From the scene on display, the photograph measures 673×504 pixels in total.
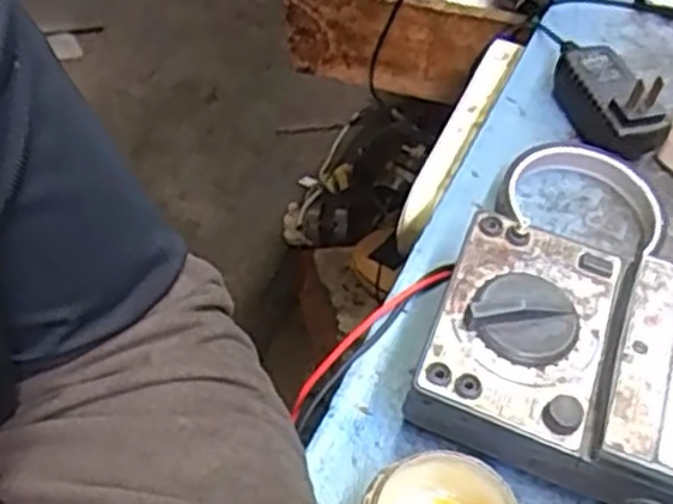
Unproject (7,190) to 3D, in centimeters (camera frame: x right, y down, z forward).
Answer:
(-9.7, -1.8, 26.3)

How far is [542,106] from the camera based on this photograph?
0.533 metres

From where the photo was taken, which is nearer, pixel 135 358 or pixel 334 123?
pixel 135 358

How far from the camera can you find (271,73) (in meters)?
1.738

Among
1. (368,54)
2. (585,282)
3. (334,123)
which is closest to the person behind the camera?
(585,282)

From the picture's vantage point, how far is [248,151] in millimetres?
1592

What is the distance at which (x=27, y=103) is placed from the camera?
0.869 feet

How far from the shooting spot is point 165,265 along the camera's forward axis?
322mm

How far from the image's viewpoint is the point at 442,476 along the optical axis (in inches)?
13.82

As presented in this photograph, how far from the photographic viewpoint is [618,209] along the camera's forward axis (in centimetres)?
48.9

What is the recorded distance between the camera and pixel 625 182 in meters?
0.490

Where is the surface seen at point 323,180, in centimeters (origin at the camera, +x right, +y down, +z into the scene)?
(-2.2, -11.9, 150.0)

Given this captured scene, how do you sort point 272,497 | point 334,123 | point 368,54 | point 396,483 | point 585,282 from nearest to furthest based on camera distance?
point 272,497, point 396,483, point 585,282, point 368,54, point 334,123

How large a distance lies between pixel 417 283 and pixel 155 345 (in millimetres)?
159

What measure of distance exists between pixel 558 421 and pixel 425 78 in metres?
0.519

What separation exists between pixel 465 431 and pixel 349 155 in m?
1.361

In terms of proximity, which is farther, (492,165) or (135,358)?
(492,165)

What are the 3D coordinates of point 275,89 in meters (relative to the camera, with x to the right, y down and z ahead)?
(-0.115, -0.304, 1.682)

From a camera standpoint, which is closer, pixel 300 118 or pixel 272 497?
pixel 272 497

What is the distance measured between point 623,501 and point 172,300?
0.199 meters

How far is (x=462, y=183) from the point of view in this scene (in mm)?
486

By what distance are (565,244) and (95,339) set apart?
0.221 m

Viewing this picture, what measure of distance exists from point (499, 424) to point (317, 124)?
142.8 centimetres
